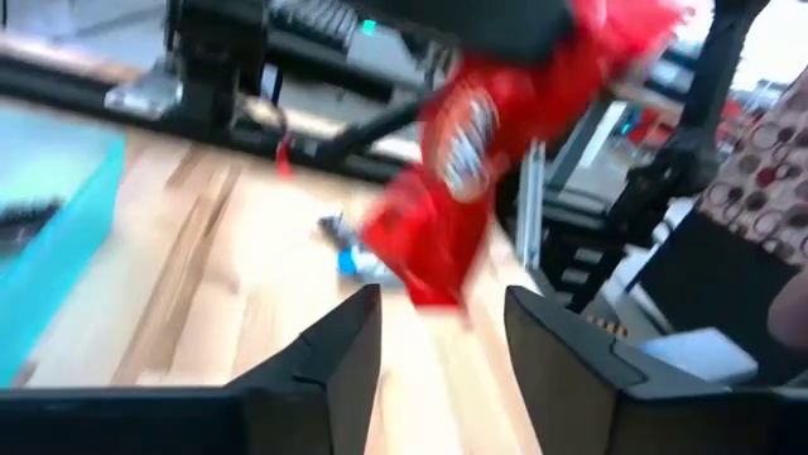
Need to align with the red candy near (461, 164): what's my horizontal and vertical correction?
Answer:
right 0.3 cm and up 3.6 cm
